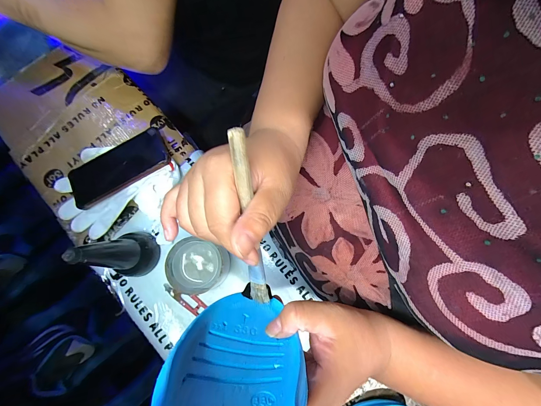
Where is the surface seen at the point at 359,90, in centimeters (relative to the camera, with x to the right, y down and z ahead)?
(6.6, -8.3, 18.7)

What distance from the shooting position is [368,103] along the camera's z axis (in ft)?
0.592

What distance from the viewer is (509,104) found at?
131 mm

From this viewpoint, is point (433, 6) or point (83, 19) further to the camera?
point (83, 19)

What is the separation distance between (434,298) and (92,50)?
0.537m

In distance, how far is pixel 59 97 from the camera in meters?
0.498

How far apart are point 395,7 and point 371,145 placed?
87 millimetres

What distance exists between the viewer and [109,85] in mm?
493

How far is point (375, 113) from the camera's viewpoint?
0.577 feet

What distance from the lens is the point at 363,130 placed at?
0.192 m

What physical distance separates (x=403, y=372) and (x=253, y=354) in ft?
0.434

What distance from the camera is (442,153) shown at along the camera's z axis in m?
0.148

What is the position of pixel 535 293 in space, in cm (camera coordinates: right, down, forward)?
(13.8, 4.7, 13.0)

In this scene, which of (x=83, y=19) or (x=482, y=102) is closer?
(x=482, y=102)

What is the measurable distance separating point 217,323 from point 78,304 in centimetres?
40.5

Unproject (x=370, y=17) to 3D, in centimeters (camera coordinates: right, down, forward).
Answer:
(7.2, -13.3, 18.2)

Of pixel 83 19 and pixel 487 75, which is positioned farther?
pixel 83 19

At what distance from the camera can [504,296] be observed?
0.138 metres

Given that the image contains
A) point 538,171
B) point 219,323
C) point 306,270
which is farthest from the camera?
point 306,270

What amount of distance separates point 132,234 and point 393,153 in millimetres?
389

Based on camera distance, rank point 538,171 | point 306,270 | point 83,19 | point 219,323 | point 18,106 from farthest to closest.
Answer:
point 18,106 → point 83,19 → point 306,270 → point 219,323 → point 538,171

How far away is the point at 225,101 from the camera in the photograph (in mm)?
679

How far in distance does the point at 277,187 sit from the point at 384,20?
0.435 feet
